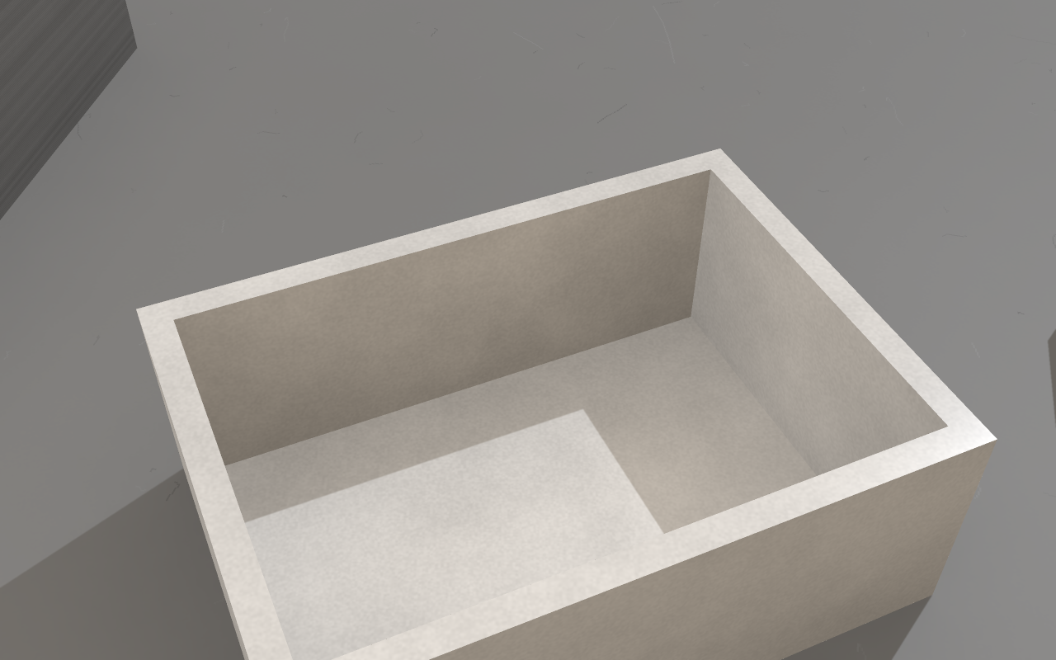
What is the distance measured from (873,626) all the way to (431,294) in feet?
0.345

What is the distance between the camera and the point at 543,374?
10.58 inches

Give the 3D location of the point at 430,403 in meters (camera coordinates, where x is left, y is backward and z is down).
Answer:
(0.021, -0.262, 0.016)

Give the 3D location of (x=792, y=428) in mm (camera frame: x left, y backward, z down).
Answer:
(-55, -252, 20)

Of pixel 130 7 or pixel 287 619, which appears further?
pixel 130 7

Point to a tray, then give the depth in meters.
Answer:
(565,436), 0.256 meters

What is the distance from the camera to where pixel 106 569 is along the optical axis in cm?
23.5

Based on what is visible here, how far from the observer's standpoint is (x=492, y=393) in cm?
26.4

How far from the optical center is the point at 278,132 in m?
0.339

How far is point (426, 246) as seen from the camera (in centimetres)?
23.5

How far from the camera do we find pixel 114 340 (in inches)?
11.02

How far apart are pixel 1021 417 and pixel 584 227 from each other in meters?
0.105

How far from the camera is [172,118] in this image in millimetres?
344

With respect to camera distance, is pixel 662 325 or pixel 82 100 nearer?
pixel 662 325

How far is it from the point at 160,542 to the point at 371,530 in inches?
1.64

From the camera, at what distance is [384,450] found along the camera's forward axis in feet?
0.829

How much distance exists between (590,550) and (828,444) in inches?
2.03
